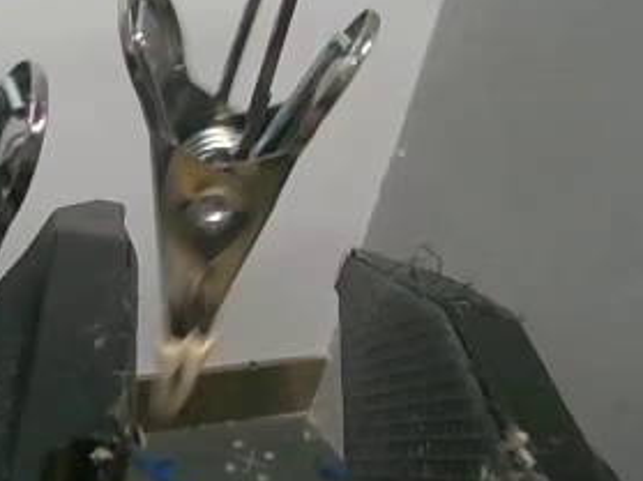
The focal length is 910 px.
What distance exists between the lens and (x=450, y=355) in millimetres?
83

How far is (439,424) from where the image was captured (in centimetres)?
8.1

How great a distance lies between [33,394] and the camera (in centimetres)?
6.8

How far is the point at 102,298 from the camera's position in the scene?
0.259 feet

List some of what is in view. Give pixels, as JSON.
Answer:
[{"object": "metal clip", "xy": [208, 178]}]

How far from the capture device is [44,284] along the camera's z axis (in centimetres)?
7.9

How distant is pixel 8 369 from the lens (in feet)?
0.227
